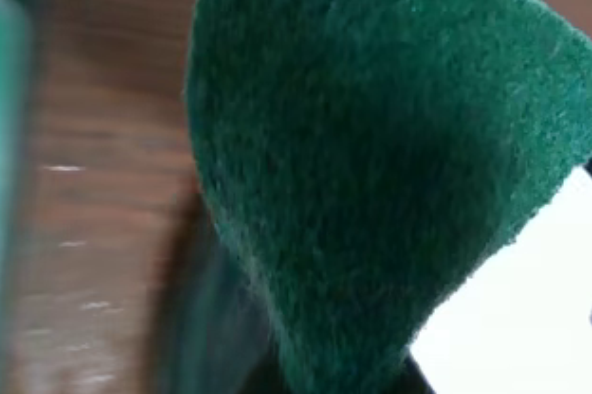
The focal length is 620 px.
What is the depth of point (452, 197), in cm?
7.9
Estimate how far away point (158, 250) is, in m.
0.254
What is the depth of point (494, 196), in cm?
8.1
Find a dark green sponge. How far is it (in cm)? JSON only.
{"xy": [407, 101], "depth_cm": 8.1}
